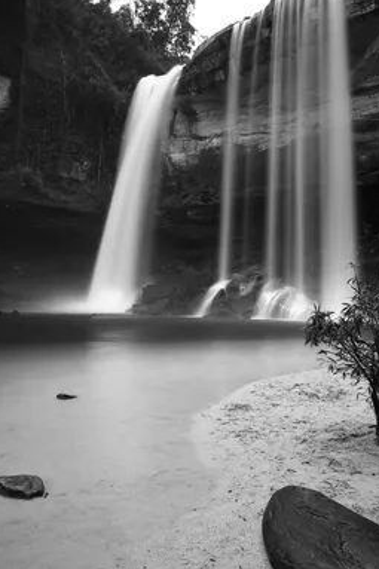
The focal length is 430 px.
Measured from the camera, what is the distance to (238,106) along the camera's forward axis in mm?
22085

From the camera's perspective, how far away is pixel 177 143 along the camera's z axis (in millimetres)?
24034

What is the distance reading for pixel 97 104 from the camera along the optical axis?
2595 centimetres

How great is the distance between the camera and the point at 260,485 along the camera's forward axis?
3328 mm

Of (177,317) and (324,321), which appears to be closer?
(324,321)

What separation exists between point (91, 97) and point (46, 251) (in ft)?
33.0

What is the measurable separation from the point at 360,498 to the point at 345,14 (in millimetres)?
19545

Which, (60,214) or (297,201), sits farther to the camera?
(60,214)

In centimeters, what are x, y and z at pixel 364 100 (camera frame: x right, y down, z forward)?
(749, -788, 1756)

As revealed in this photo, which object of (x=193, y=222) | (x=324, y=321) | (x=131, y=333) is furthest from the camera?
(x=193, y=222)

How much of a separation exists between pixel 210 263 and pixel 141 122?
9.62 meters

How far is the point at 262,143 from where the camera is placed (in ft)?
69.5

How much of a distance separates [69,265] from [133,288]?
4935 millimetres

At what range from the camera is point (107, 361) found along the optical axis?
28.6 ft

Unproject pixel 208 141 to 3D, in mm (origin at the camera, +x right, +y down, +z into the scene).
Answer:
(1055, -7859, 22954)

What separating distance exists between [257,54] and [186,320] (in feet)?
44.0

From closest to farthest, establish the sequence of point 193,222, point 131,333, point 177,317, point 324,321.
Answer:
point 324,321 < point 131,333 < point 177,317 < point 193,222

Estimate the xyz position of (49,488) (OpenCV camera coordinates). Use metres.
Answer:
(-1.01, 1.45, 3.34)

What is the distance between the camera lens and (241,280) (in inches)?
837

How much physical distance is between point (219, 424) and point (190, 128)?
2157 cm

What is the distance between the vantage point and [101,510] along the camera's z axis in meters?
3.03

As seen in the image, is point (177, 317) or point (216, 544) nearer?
point (216, 544)

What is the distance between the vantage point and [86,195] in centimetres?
2487
